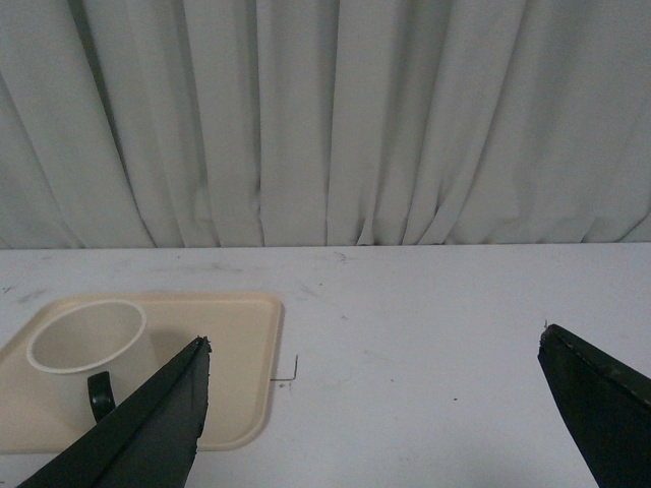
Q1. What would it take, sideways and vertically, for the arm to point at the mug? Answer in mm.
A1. 195 mm left / 183 mm down

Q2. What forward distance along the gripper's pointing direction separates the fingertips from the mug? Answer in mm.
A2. 151 mm

